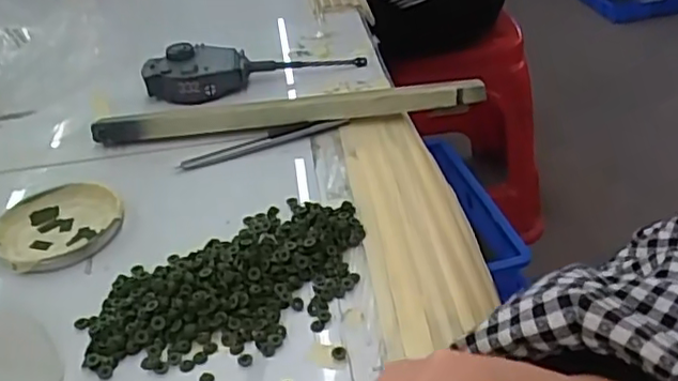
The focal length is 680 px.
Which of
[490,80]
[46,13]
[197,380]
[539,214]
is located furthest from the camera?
[539,214]

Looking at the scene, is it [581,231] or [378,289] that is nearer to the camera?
[378,289]

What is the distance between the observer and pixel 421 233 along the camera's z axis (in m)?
0.392

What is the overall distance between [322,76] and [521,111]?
1.005 m

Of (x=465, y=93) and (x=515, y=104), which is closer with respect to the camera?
(x=465, y=93)

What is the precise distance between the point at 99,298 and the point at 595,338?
0.270 metres

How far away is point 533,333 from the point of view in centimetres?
23.0

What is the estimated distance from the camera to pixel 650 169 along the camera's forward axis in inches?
69.64

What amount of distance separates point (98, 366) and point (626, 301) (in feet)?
0.809

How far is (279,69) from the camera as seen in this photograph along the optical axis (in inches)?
23.26

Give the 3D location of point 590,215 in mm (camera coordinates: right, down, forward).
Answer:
(618, 62, 1659)

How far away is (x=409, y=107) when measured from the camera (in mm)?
502

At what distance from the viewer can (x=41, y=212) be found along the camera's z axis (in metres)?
0.451

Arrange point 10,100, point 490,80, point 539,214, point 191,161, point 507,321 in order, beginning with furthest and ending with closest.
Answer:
point 539,214 → point 490,80 → point 10,100 → point 191,161 → point 507,321

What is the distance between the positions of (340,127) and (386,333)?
0.688 ft

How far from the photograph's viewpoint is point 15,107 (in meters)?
0.584

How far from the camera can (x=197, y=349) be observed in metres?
0.340

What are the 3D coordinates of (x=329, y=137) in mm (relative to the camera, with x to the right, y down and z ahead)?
(-7, -39, 500)

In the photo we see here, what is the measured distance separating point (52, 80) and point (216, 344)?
383 mm

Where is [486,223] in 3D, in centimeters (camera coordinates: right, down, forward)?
(22.4, 5.0, 103.0)

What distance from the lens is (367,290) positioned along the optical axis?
14.30 inches

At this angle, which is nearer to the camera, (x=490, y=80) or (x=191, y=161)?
(x=191, y=161)

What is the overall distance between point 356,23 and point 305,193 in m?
0.238
